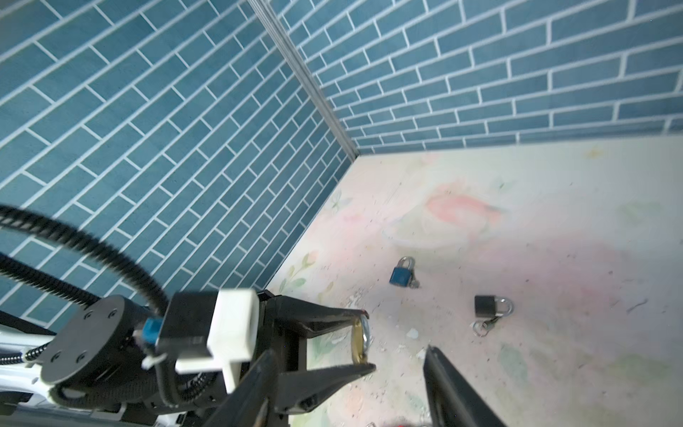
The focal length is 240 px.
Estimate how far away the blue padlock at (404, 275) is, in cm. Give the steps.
True size ≈ 6.8 cm
Opposite edges: (403, 287), (406, 256)
Apparent size = √((406 - 403)² + (287 - 256)²) = 31 px
Depth = focal length × true size / apparent size = 240 × 6.8 / 31 = 52.6 cm
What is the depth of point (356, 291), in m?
0.547
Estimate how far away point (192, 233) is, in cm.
65.6
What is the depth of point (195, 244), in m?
0.664
